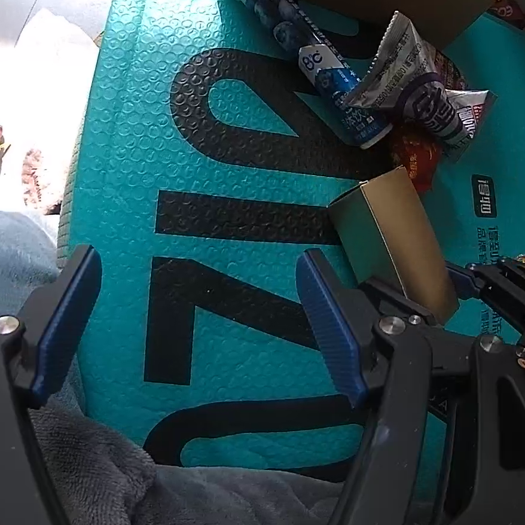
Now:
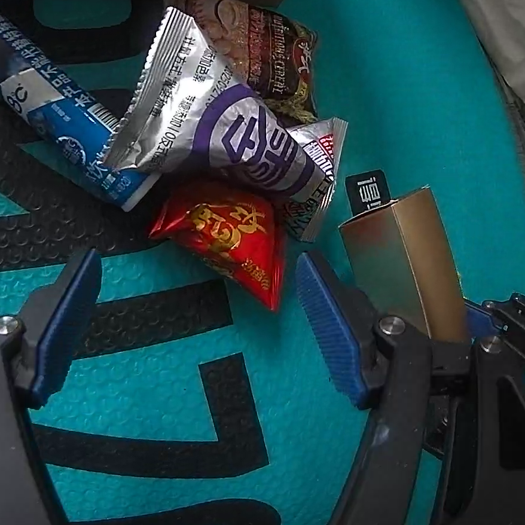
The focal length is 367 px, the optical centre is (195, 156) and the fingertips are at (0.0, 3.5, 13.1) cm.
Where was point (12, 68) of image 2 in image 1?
[311, 40]
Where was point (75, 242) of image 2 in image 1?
[325, 164]
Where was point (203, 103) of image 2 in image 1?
[407, 80]
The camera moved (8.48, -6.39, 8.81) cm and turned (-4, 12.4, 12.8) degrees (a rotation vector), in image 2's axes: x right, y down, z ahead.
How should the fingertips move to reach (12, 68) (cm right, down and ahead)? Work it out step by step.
Match in image 1: (311, 40)
Lens distortion: too large to triangulate
Estimated depth ≈ 13.8 cm
Right of the camera ≈ -7.8 cm
Down from the camera ≈ -3.7 cm
From the fingertips = (right, down, depth) − fingertips = (-7.8, -3.7, 13.8) − (0.0, 3.5, 13.1) = (-7.8, -7.2, 0.7) cm
Would the fingertips close on that exact spot? no
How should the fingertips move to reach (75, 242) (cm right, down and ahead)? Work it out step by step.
Match in image 1: (325, 164)
Lens distortion: too large to triangulate
Estimated depth ≈ 15.4 cm
Right of the camera ≈ -5.3 cm
Down from the camera ≈ 3.8 cm
From the fingertips = (right, down, depth) − fingertips = (-5.3, 3.8, 15.4) − (0.0, 3.5, 13.1) = (-5.3, 0.3, 2.3) cm
Would the fingertips close on that exact spot? no
